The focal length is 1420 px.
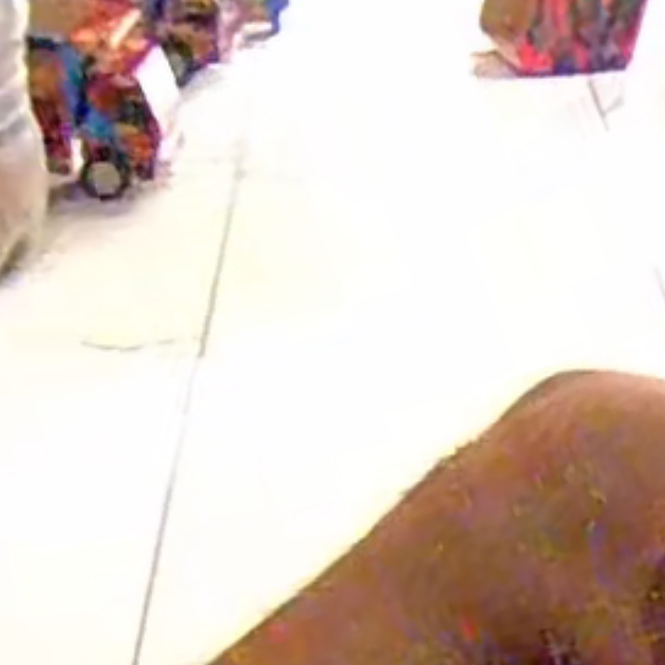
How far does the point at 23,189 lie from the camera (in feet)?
3.778

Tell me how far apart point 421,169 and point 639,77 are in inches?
10.96

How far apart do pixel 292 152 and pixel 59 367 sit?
53.9 centimetres

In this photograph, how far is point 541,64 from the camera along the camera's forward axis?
5.373 ft

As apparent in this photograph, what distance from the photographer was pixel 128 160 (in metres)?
1.326

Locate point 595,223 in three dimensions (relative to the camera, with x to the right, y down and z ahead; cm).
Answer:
(31.3, -12.8, 175.1)

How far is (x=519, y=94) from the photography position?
5.349 ft

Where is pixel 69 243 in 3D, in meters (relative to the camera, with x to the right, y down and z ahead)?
(-0.215, -0.073, 1.159)

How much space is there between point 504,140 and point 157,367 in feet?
2.253

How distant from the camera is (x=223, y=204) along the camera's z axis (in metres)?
1.334

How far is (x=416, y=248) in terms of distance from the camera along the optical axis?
158.2 cm

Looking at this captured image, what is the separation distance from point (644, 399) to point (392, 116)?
1167 millimetres

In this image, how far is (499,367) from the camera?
165.8 cm

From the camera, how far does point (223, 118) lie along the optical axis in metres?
1.445

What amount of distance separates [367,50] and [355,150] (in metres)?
0.178

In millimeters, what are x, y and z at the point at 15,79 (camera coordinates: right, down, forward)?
(-256, -204, 1154)

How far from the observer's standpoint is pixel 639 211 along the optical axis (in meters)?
1.759

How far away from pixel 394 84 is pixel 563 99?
0.192m
